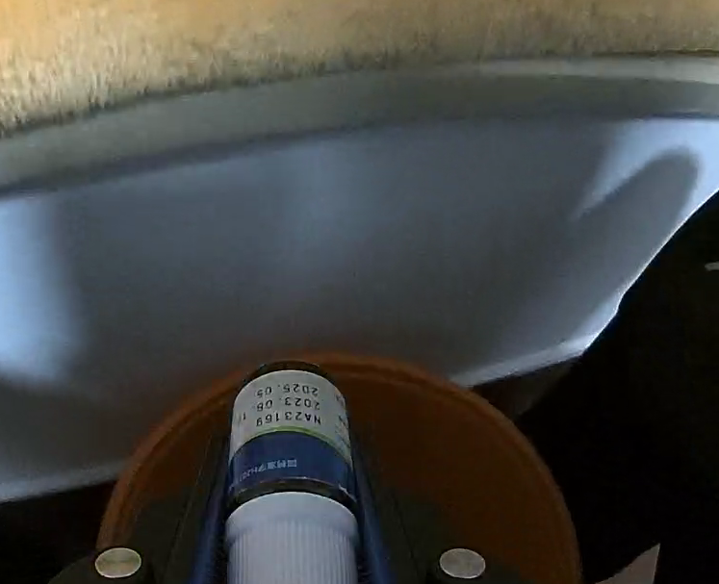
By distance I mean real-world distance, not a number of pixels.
Q1. What distance separates pixel (115, 429) from pixel (657, 91)? Tell me briefly.
A1. About 0.357 m apart.

Q2. Would you say pixel (115, 429) is behind pixel (138, 124), depth-wise, from the camera's view? Write 1 for yes and 0 for no.
A2. 1

Q3. I'd like the distance from the camera to pixel (336, 54). Tell me briefly.
A3. That's 0.144 m.

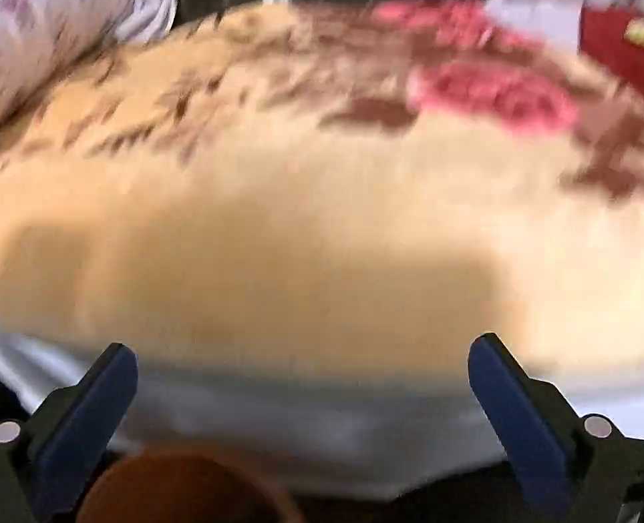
Q4. What distance separates pixel (210, 386) from pixel (140, 415)? Tell me briefly.
A4. About 0.212 m apart.

Q5. Would you say pixel (210, 386) is behind pixel (41, 129), depth-wise, from the camera's view? Write 1 for yes and 0 for no.
A5. 0

Q6. I'd like the distance from the camera to pixel (140, 415). Tell me briefly.
A6. That's 0.404 m.

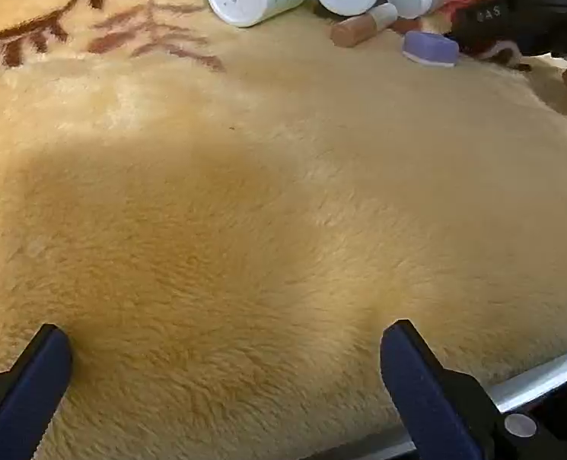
Q7. What distance separates pixel (126, 102) from pixel (401, 350)? Tell me briefly.
A7. About 0.135 m apart.

Q8. Would you say pixel (489, 40) is behind pixel (371, 416), depth-wise, from the camera's view? Write 1 for yes and 0 for no.
A8. 1

Q9. I'd like the distance from the camera to pixel (126, 102). Tell me briefly.
A9. That's 0.171 m.

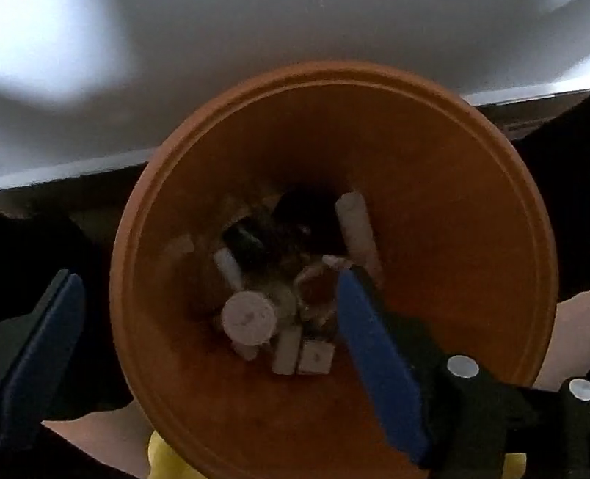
Q10. What distance separates pixel (512, 61) from pixel (499, 262)? Tell me briefly.
A10. About 0.164 m apart.

Q11. Would you say pixel (547, 17) is behind pixel (354, 289), depth-wise, from the camera's view? Write 1 for yes and 0 for no.
A11. 1

Q12. I'd like the distance from the camera to pixel (122, 51). Tell me briefly.
A12. That's 0.192 m.

